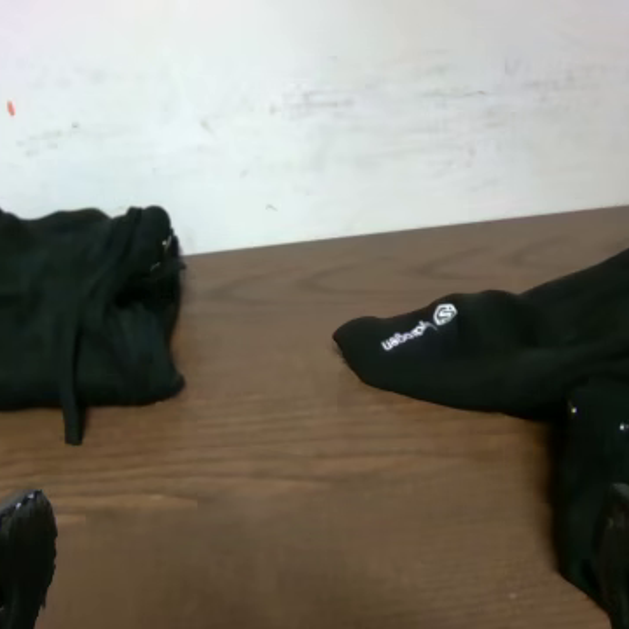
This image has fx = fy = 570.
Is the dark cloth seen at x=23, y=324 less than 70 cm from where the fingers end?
yes
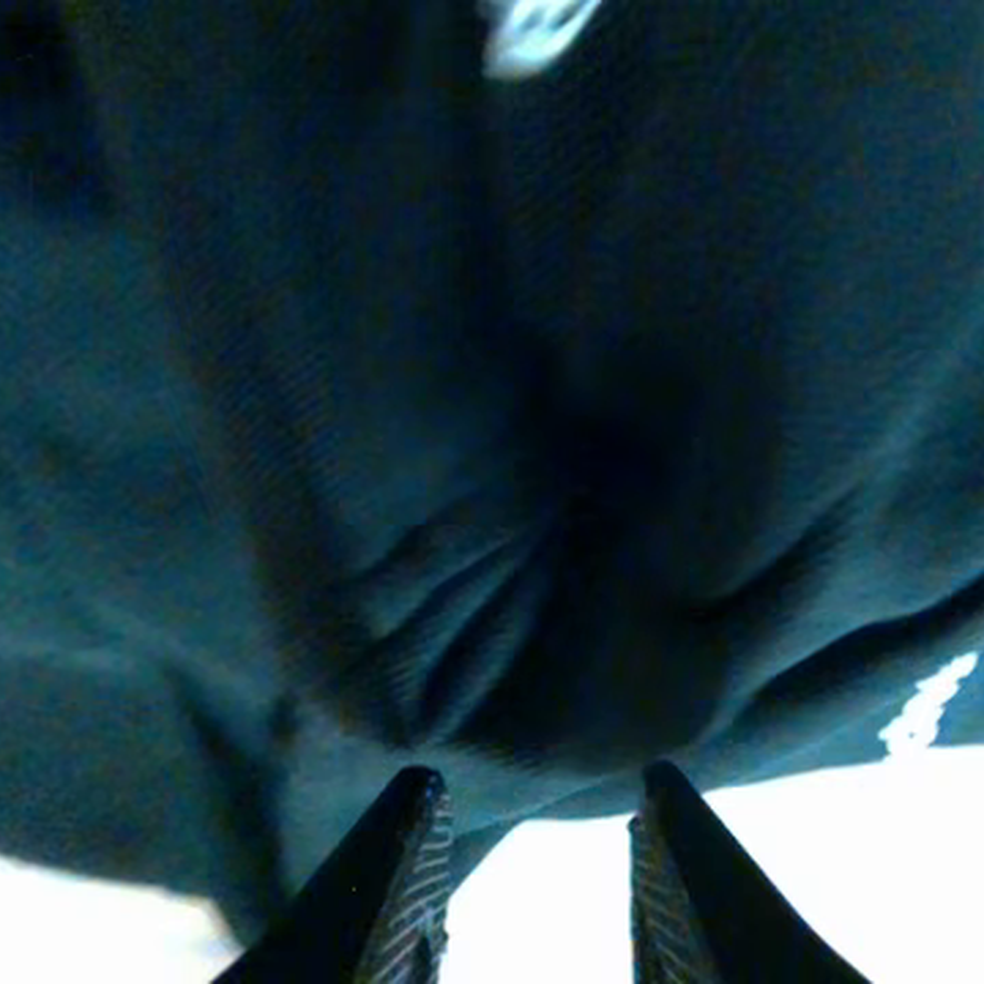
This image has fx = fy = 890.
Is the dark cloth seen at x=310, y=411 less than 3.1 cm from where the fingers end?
no
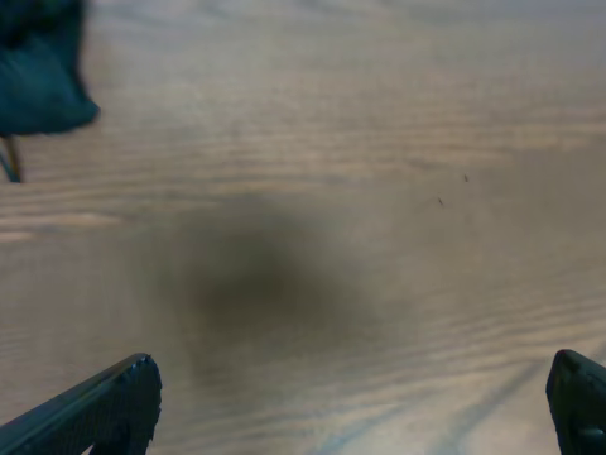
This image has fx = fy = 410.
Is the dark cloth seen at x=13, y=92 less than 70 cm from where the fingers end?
yes
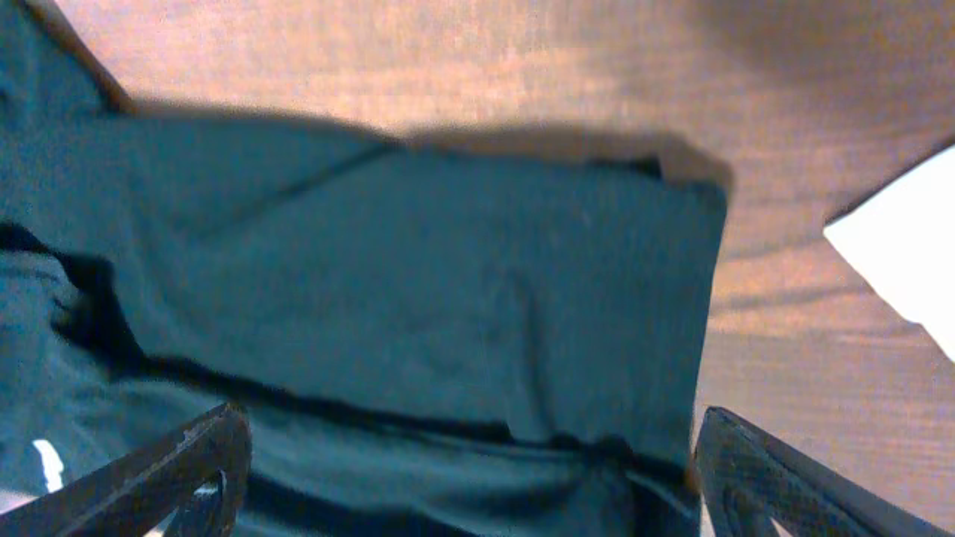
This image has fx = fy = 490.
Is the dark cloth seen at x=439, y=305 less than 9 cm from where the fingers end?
no
